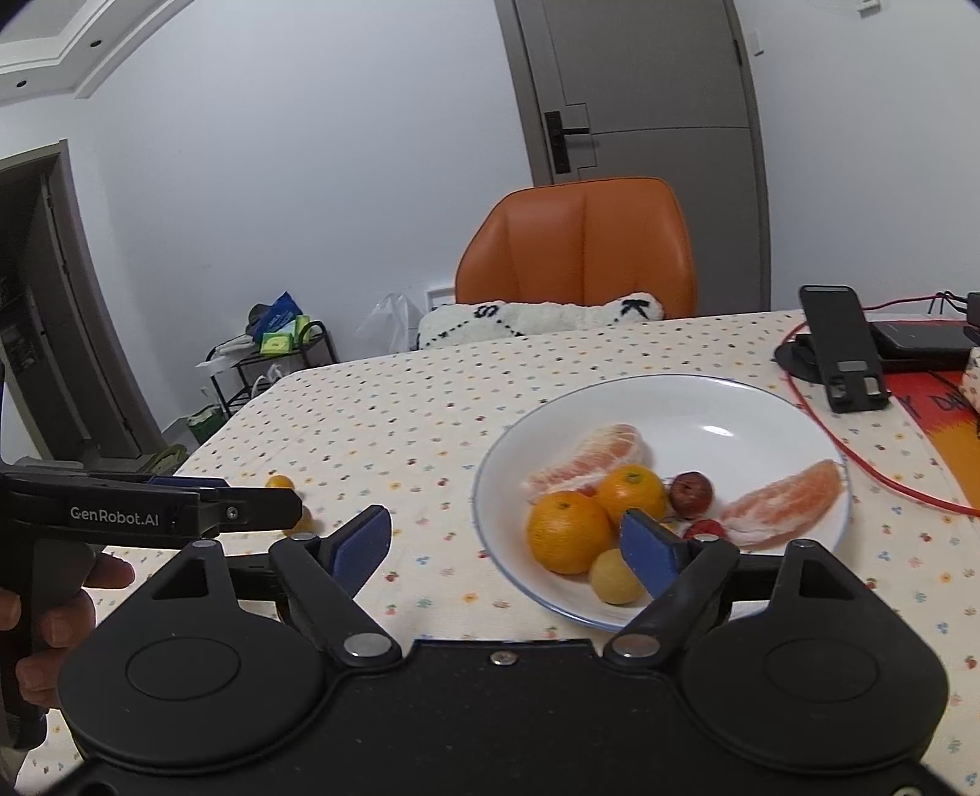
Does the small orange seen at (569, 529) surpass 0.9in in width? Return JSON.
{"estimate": true}
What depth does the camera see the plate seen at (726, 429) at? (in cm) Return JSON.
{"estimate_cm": 28}
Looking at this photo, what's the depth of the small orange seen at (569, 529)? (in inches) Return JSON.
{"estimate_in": 8}
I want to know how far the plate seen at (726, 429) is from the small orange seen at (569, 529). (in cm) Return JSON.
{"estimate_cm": 14}
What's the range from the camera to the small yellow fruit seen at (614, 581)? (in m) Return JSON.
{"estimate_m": 0.19}
